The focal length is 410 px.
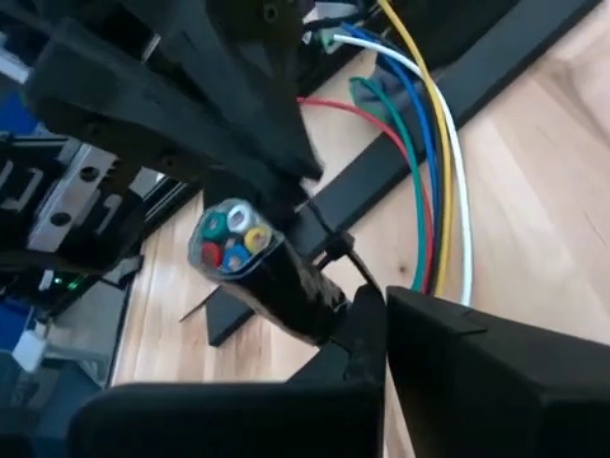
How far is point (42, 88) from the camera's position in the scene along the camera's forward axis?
12.8 cm

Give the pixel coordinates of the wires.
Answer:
(421, 192)

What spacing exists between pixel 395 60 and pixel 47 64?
23.1 centimetres

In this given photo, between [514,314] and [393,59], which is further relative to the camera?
[393,59]

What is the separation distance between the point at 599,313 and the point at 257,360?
0.21 m

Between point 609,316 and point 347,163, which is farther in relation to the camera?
point 347,163

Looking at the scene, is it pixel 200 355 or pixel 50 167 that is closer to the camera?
pixel 50 167

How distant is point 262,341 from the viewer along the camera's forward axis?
0.29 m

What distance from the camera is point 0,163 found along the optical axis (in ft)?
0.48

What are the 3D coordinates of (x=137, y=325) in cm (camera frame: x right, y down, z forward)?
(-16.7, 9.7, 43.2)

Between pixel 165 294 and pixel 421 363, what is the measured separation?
378 millimetres

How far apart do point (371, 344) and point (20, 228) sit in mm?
146

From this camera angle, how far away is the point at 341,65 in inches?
14.04

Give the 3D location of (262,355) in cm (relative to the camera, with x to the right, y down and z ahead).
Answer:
(-2.8, 8.7, 28.6)

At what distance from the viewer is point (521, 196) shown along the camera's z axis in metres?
0.20

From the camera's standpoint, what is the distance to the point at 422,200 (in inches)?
9.38

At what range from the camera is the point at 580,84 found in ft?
0.64

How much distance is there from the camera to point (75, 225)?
0.17m
